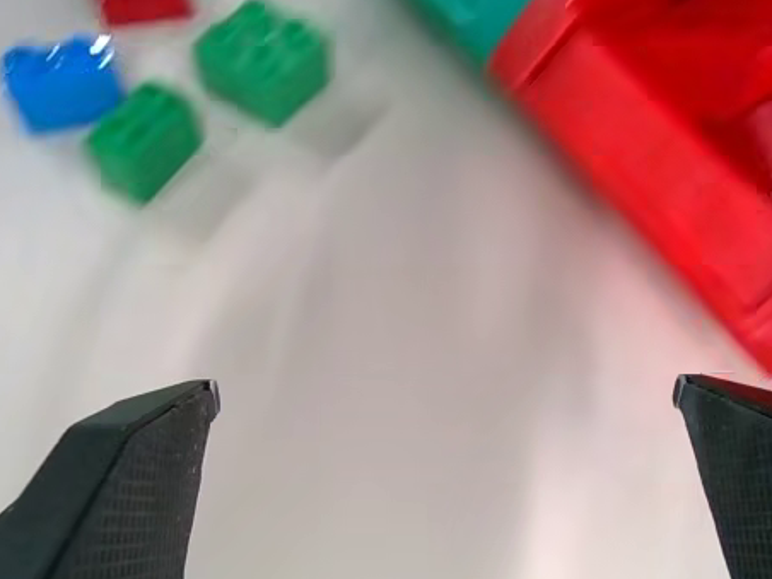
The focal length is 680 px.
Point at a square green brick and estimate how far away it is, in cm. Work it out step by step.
Position in the image: (263, 60)
Edge pixels: (207, 29), (321, 91)
Size in the image = √((321 − 207)² + (91 − 29)²) = 130 px
Real size ≈ 4.3 cm
Depth = focal length × real size ÷ size in the image = 680 × 4.3 ÷ 130 = 22.5 cm
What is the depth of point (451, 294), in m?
0.214
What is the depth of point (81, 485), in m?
0.066
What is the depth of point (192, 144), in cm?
22.4
